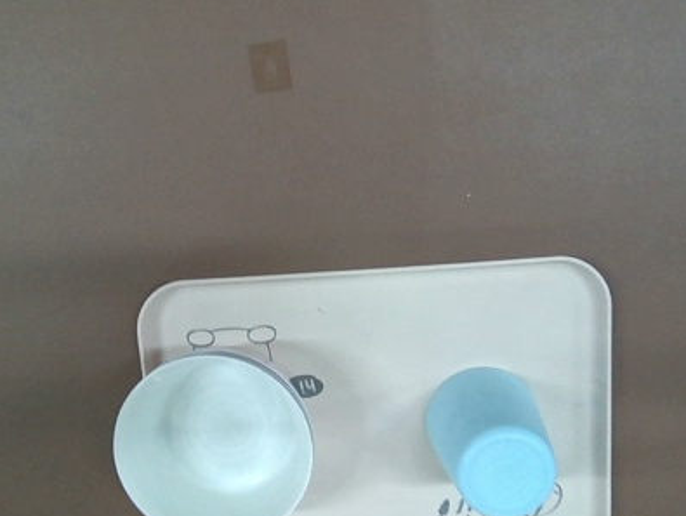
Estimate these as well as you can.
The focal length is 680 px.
The distance between the camera and point x=178, y=497 comes out to 41.9 centimeters.
Looking through the camera, point x=405, y=294 is about 43.8 centimeters away.
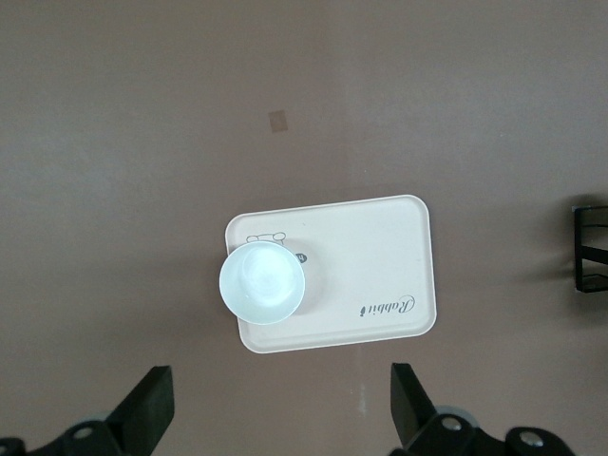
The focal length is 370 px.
The distance between the camera and point x=190, y=26 comes out to 52.5 centimeters.
Looking through the camera, point x=277, y=138 is about 54.4 centimeters away.
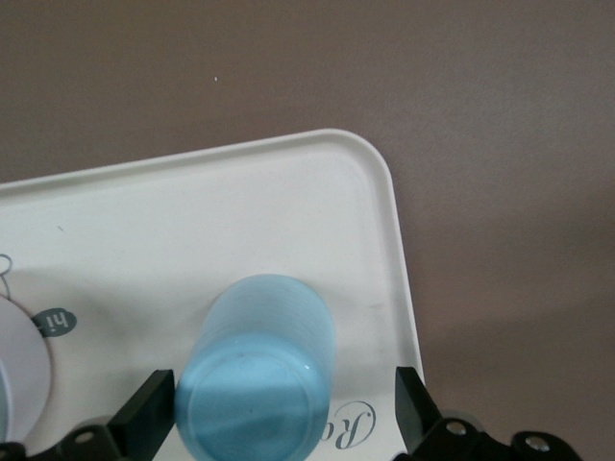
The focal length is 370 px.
The distance between the camera and point x=179, y=157 comes out to 20.1 centimeters.
Looking through the camera, point x=393, y=28 is about 21.1 centimeters away.
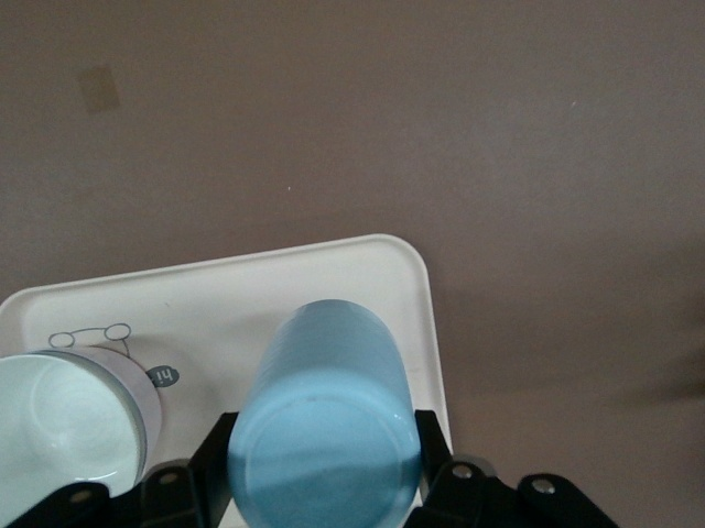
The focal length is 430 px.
The distance between the camera and point x=9, y=351 comes out to 30.2 centimeters.
Looking through the camera, point x=448, y=227 is about 30.3 centimeters away.
